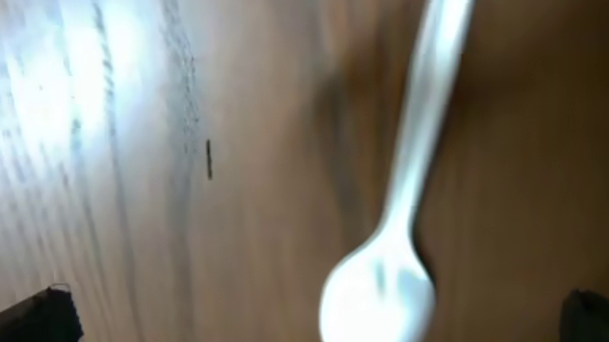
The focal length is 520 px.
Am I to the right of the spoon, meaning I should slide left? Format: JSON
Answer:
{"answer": false}
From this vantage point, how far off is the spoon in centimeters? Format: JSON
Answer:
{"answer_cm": 18.0}
